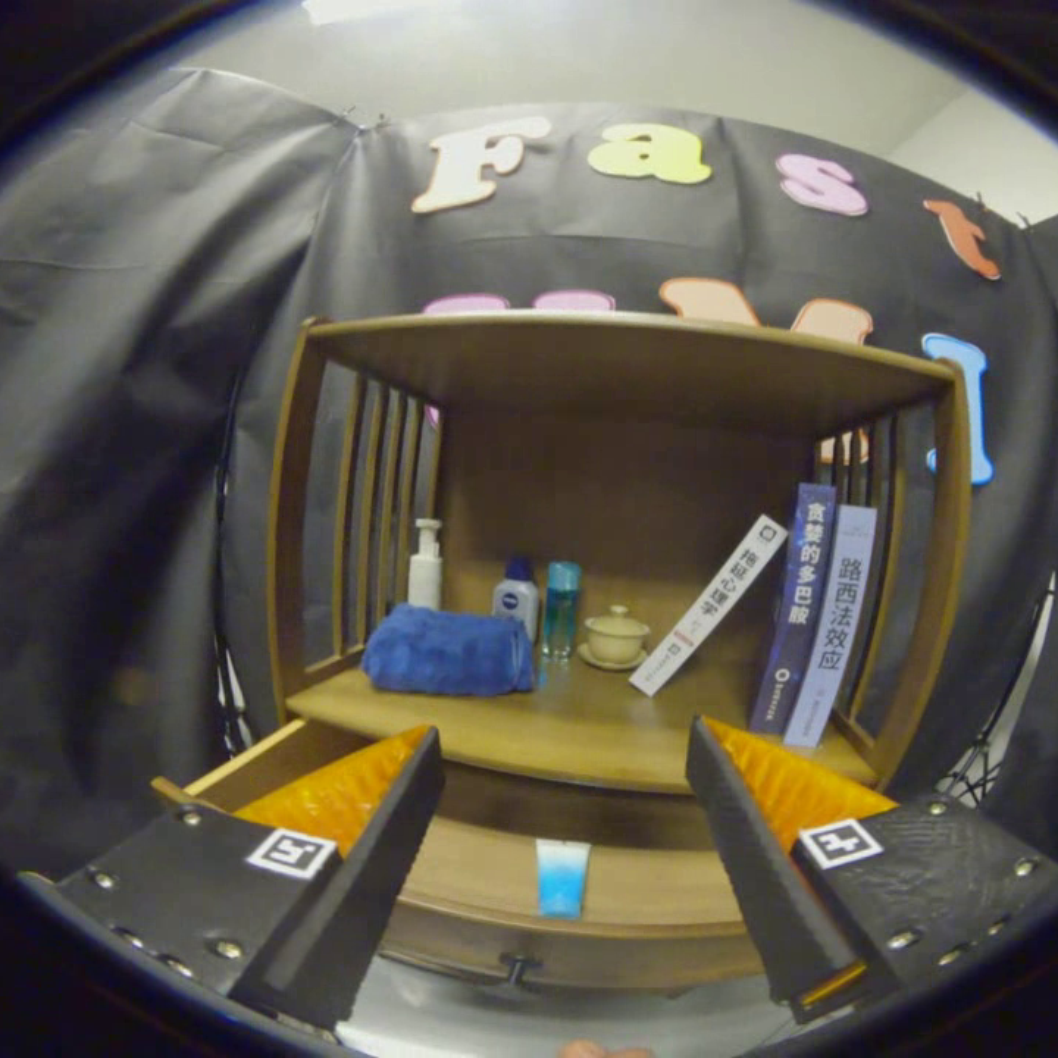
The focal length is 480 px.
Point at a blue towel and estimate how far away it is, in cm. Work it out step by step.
Position in the image: (441, 651)
Edges: (367, 644), (533, 661)
Size in pixels = √((533 − 367)² + (661 − 644)²) = 167 px
True size ≈ 16.3 cm
Distance = focal length × true size / size in pixels = 480 × 16.3 / 167 = 46.9 cm
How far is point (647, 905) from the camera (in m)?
0.274
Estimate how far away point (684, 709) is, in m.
0.463
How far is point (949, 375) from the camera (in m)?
0.268
